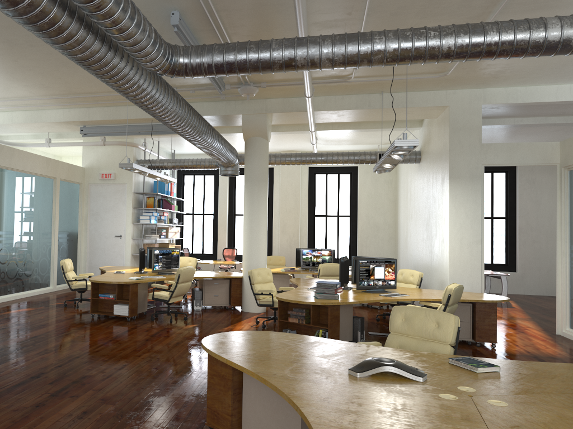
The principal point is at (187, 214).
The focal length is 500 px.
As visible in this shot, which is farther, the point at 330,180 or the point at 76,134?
the point at 330,180

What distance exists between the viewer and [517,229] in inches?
591

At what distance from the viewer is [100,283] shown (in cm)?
958

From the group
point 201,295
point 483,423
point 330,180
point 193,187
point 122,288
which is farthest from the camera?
point 330,180

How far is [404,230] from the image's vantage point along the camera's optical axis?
14.3 metres

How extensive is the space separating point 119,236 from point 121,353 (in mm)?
7853

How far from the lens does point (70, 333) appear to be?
7891 millimetres

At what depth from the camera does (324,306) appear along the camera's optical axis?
719 cm

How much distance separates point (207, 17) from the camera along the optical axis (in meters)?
6.40

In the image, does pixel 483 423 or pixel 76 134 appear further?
pixel 76 134

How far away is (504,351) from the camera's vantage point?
24.0 feet

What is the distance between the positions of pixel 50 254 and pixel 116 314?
4.67 metres

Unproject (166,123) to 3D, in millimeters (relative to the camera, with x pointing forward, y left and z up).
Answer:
(7619, 321, 1405)

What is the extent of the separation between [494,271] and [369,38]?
493 inches

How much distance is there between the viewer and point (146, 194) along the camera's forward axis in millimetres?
14665

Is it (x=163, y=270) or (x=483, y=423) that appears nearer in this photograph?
(x=483, y=423)

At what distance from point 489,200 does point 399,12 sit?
20.9 metres

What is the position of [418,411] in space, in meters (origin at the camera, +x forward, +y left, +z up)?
(2.64, -1.23, -1.05)

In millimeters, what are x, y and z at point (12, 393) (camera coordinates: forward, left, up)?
(4991, 1758, -1804)

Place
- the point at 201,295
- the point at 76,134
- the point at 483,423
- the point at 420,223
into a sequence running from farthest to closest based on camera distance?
the point at 76,134 → the point at 420,223 → the point at 201,295 → the point at 483,423

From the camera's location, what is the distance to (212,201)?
933 inches

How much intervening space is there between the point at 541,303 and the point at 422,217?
4486 millimetres

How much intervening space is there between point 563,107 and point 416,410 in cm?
1068
